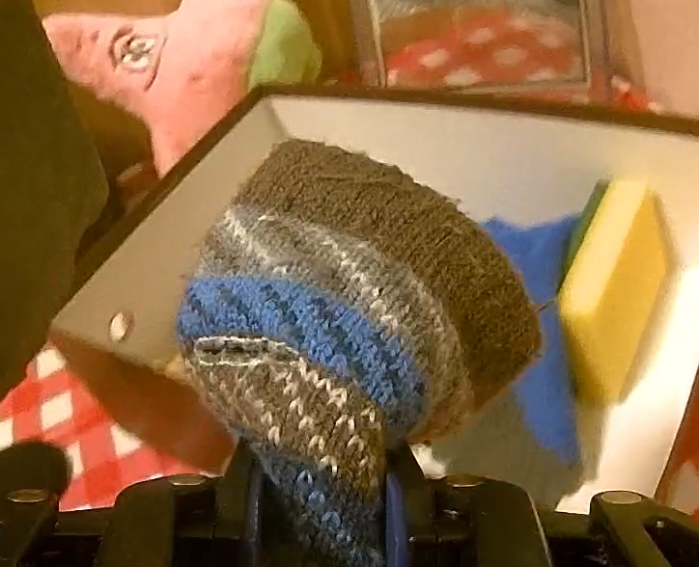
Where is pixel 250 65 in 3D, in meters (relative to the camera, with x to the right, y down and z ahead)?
(-0.079, -0.176, 0.563)

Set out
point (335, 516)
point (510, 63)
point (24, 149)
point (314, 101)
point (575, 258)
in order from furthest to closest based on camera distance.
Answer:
point (510, 63) → point (314, 101) → point (575, 258) → point (24, 149) → point (335, 516)

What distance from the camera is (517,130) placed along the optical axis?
42.2 centimetres

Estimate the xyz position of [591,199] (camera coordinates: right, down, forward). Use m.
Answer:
(0.140, -0.048, 0.401)

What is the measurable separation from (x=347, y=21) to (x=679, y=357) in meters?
0.47

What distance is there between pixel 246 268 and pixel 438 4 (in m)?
0.50

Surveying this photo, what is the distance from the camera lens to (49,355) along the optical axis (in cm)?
54.4

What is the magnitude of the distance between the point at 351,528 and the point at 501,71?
0.53 metres

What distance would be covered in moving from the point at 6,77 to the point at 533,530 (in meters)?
0.24

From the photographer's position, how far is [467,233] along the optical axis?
14.4 centimetres

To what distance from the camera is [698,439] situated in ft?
1.15

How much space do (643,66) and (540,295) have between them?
33.0 cm

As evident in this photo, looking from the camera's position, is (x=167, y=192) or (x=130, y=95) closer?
(x=167, y=192)

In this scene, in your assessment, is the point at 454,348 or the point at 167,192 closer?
the point at 454,348

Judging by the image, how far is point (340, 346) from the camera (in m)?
0.12

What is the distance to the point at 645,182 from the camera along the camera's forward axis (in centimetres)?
39.6

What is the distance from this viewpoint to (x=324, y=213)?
14.2cm

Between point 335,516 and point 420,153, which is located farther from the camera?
point 420,153

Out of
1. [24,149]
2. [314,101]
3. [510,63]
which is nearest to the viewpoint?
[24,149]

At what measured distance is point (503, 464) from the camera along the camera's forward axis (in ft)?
1.14

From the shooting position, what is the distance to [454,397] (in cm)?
13.1

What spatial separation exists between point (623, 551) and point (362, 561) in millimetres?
48

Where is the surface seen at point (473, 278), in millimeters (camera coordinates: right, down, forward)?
(24, -1, 139)
